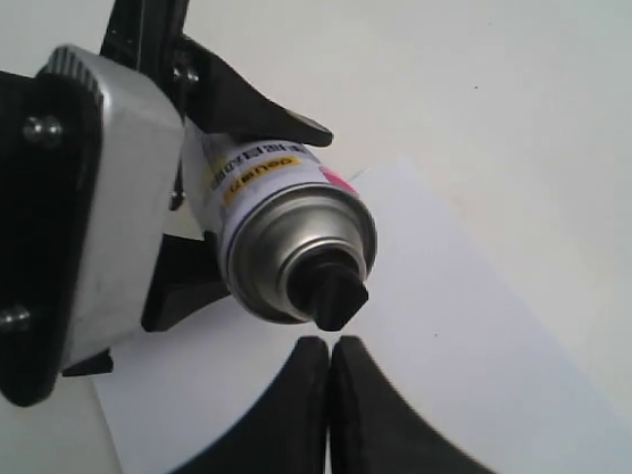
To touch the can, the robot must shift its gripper 0.009 metres to the left, 0.021 metres up and 0.056 metres forward.
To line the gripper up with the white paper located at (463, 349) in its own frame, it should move 0.075 metres to the right and 0.079 metres down.
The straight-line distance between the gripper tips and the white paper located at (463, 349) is 0.192 metres.
